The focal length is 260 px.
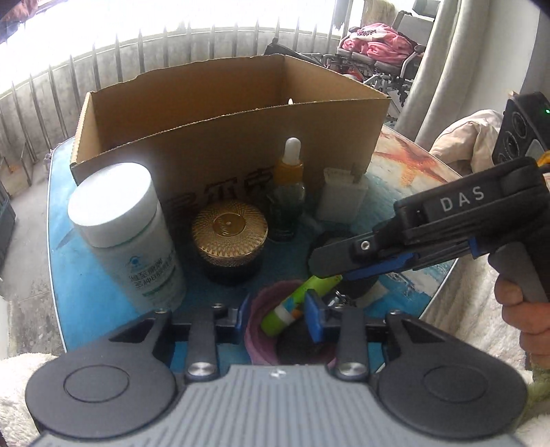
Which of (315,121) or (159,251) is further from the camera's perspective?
(315,121)

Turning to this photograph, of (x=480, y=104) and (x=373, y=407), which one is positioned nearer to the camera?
(x=373, y=407)

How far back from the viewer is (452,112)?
853 millimetres

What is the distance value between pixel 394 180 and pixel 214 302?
0.280 m

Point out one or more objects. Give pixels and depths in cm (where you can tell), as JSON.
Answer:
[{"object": "cardboard box", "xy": [220, 138], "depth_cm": 16.6}, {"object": "purple cup", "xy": [258, 332], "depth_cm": 15.9}, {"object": "green tube", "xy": [299, 303]}]

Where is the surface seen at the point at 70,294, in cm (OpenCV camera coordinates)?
(-18.5, 5.4, 16.9)

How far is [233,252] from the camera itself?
0.168 m

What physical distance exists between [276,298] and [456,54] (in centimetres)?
119.8

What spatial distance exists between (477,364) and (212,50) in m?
1.766

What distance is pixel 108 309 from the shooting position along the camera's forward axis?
168 mm

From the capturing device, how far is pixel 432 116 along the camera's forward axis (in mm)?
896

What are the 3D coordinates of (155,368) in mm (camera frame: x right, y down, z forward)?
(-32, 36, 56)

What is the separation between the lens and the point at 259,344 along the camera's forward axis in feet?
0.504

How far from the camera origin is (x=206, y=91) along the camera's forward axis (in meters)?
0.320

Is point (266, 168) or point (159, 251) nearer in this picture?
point (159, 251)

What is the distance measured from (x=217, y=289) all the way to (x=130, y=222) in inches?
4.12

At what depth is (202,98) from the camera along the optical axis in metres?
0.325

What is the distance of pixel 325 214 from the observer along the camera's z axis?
0.250 meters
